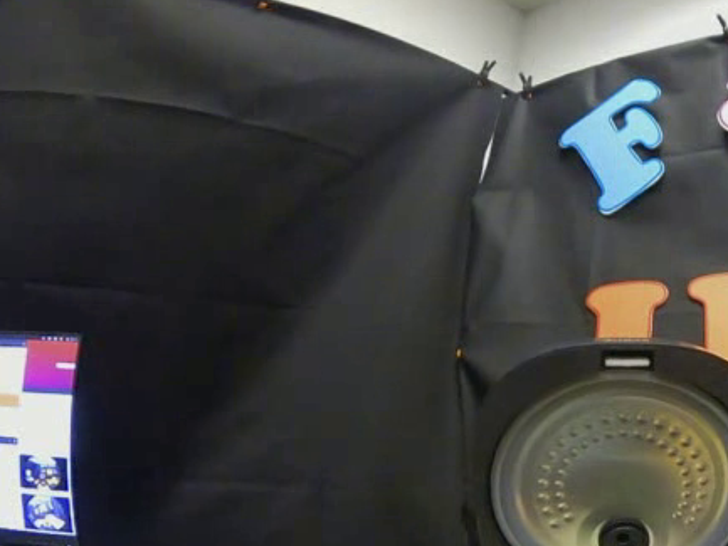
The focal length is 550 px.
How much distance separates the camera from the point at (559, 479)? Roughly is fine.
The z-distance from the camera to the point at (559, 479) is 0.32 meters.

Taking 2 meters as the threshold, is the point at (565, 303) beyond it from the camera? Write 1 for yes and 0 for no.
0

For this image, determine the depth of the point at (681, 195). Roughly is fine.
The estimated depth of the point at (681, 195) from the camera is 0.84 meters.

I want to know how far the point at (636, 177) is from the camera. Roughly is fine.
Seen from the camera, the point at (636, 177) lies at a depth of 0.93 meters.

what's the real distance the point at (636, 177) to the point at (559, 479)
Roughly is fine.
Taking depth into account, the point at (636, 177) and the point at (559, 479) are 0.81 meters apart.

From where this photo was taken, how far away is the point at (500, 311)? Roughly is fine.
Measured from the camera, the point at (500, 311) is 1.01 meters away.

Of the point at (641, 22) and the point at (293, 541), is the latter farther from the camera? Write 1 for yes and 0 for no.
0

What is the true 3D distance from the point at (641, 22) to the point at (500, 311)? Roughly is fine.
A straight line from the point at (641, 22) to the point at (500, 311) would be 1.35 meters long.

